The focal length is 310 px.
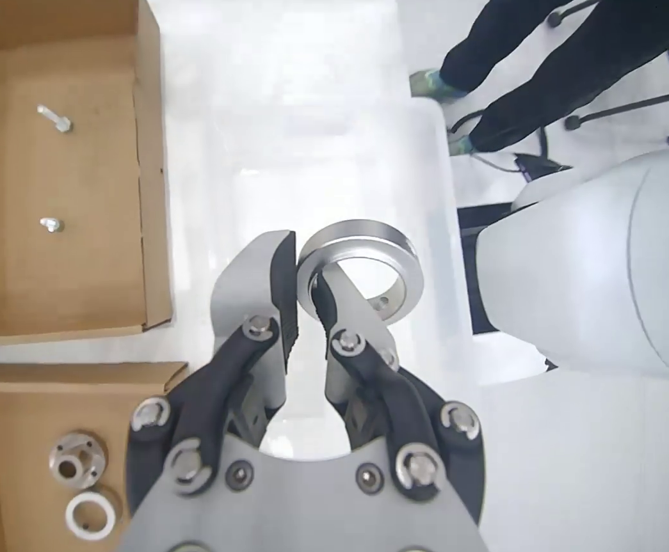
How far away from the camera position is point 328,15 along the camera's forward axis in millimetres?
334

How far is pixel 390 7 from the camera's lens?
1.132 ft

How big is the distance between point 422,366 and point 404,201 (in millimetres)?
179

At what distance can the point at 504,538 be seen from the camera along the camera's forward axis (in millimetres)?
1165

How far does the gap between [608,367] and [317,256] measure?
1.101ft

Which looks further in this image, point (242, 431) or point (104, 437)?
point (104, 437)

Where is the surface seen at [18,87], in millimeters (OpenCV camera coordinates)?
(-335, -201, 264)

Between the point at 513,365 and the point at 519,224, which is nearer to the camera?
the point at 519,224

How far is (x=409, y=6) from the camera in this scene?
1.11 m

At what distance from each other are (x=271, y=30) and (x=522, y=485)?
5.159 ft

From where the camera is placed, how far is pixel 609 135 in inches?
49.33

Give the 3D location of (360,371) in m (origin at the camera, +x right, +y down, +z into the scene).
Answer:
(0.007, 0.025, 0.083)

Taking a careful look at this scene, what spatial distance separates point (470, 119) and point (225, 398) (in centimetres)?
136.5

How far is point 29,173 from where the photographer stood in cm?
26.9

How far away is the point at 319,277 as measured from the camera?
0.394 feet

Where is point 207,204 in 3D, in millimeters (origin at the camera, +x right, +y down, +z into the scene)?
(-133, -75, 306)

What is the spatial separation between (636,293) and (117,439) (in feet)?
1.58

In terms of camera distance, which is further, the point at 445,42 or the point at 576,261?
the point at 445,42

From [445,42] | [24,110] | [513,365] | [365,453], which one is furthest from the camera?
[445,42]

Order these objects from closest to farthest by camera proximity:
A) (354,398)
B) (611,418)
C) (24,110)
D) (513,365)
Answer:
1. (354,398)
2. (24,110)
3. (513,365)
4. (611,418)

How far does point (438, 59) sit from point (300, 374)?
1298 mm

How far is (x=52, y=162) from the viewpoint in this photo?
27.4 centimetres

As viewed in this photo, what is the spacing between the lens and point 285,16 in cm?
32.6
